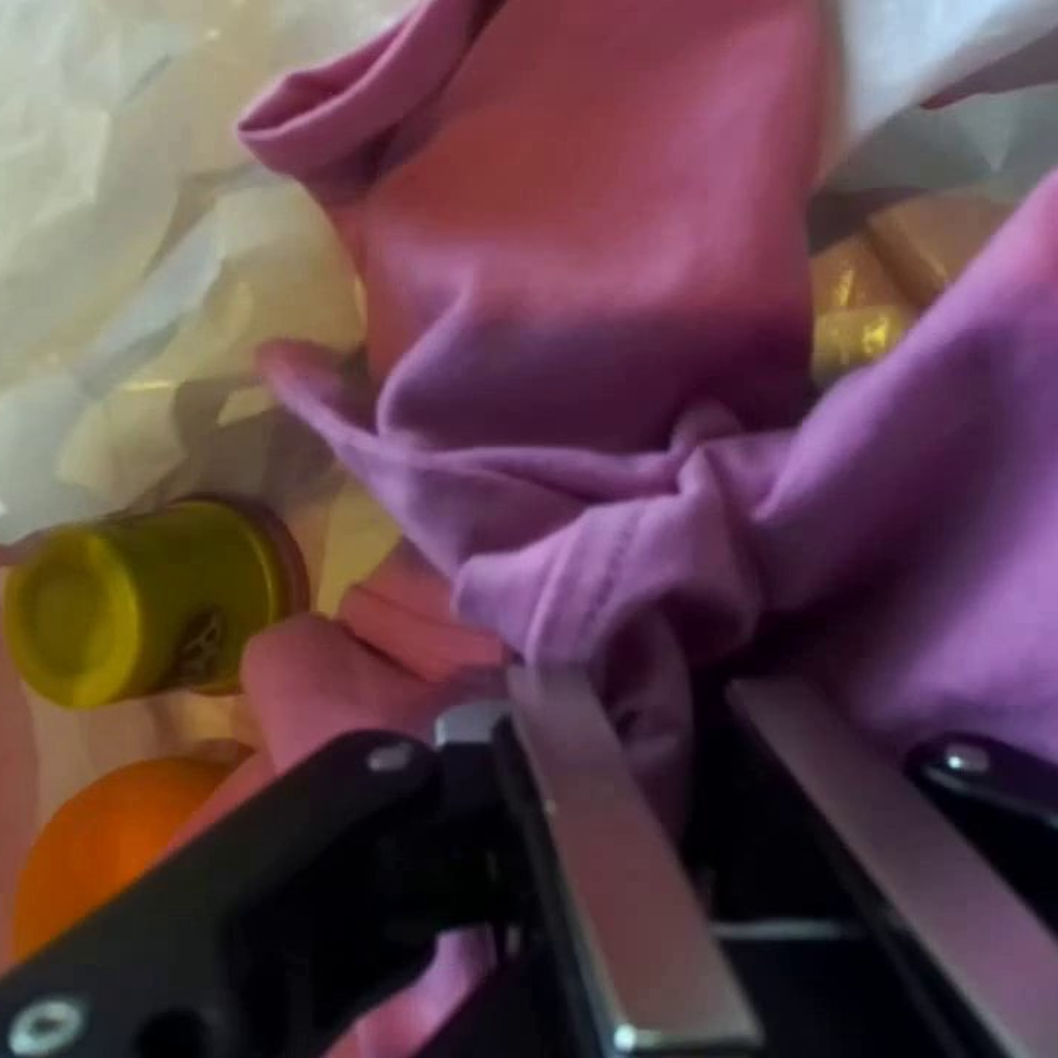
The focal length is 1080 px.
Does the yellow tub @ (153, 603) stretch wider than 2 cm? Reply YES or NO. YES
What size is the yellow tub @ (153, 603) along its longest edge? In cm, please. 6.9
